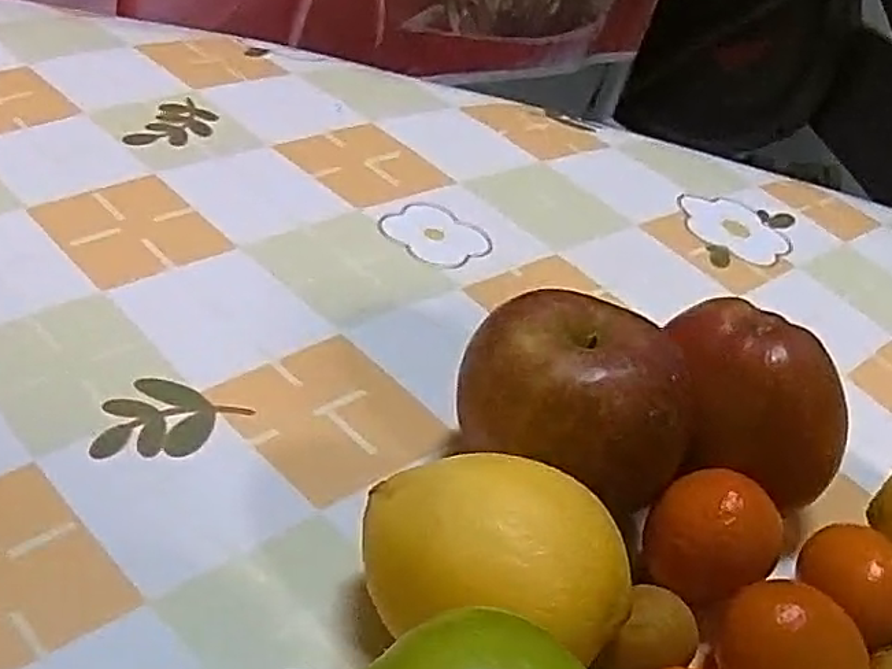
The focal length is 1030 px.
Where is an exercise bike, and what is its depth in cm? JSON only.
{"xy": [757, 45], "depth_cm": 133.8}
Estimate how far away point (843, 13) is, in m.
1.234
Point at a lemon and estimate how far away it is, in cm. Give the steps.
Location: (474, 528)
Edges: (362, 533), (630, 569)
Span in pixels = sqrt((630 - 362)^2 + (569 - 533)^2) = 270 px
Real span: about 6.2 cm
Distance = focal length * real span / span in pixels = 1030 * 6.2 / 270 = 23.7 cm
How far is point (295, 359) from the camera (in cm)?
31.9
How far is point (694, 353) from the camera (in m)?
0.298
